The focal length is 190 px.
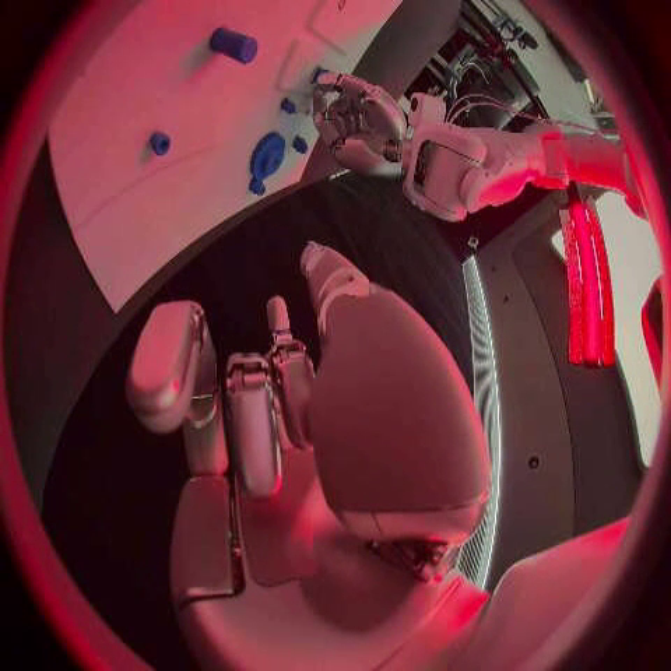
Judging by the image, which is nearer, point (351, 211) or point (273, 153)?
point (273, 153)

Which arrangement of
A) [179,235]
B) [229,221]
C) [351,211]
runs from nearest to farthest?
[179,235] < [229,221] < [351,211]

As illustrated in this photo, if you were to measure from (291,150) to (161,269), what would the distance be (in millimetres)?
251

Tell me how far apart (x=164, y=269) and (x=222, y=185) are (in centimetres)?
11.7

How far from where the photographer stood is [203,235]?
226mm

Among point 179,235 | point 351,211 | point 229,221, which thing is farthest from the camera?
point 351,211

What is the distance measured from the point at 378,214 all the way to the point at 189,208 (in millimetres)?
1435

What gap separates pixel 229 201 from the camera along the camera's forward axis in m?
0.228

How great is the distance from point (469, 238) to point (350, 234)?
7.442 feet

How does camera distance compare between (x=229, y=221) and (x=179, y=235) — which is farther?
(x=229, y=221)

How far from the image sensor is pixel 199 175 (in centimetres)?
14.5

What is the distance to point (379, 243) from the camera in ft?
3.939

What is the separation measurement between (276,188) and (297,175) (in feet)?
0.213

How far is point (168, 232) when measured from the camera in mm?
157

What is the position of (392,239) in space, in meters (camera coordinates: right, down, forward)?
(0.472, -0.583, 1.323)

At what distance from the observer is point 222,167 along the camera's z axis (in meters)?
0.168

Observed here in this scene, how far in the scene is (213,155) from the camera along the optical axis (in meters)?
0.143

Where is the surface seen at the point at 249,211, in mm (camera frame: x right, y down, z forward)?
(-145, -180, 299)

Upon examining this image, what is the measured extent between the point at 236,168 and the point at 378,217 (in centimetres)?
135.2

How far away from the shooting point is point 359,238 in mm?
1089

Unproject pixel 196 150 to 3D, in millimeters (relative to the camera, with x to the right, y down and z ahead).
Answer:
(-125, -140, 119)

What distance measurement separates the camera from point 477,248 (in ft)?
7.041
